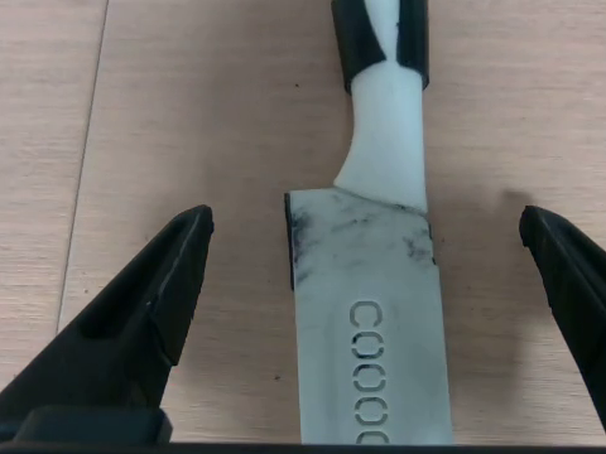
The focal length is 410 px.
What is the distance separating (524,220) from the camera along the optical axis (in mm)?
124

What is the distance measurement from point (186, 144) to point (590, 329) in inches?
5.91

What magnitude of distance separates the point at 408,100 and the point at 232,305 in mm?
95

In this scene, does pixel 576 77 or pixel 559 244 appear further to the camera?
pixel 576 77

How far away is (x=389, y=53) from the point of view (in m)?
0.137

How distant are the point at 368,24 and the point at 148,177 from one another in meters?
0.101

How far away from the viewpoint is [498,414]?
0.137 meters

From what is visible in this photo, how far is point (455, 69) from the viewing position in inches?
6.28

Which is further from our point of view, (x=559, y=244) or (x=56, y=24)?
(x=56, y=24)

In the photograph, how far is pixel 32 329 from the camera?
0.523ft

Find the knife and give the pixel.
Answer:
[371, 329]

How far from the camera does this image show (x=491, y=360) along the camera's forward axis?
0.141 metres

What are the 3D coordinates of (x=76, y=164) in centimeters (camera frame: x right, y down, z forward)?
(-9.1, -2.5, 17.4)

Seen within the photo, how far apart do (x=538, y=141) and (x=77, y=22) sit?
0.202 m

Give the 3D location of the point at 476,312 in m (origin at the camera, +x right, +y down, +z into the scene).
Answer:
(0.063, 0.031, 0.145)

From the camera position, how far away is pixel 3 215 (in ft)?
0.562

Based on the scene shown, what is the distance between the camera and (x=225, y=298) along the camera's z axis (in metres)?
0.155
